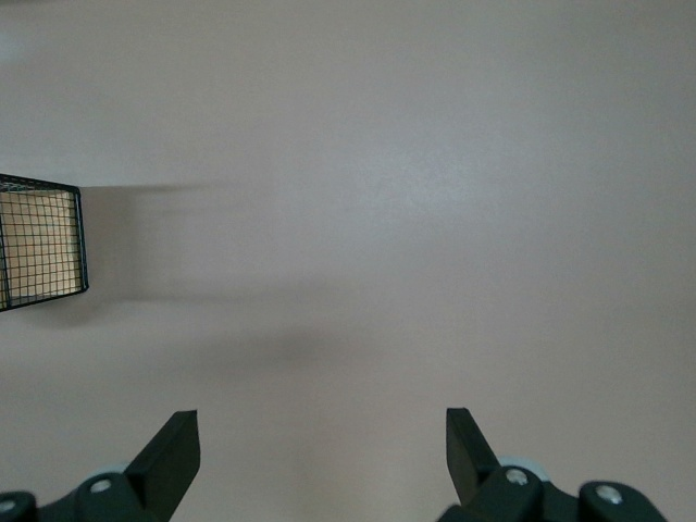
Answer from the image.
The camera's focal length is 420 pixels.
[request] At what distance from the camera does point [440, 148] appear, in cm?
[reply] about 60.9 cm
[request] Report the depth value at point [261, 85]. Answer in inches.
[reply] about 23.8 in
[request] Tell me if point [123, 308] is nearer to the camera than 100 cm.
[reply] yep
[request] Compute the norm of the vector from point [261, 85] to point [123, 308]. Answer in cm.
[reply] about 39.2 cm
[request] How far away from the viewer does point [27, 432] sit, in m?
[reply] about 0.655 m
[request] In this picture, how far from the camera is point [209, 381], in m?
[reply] about 0.644 m
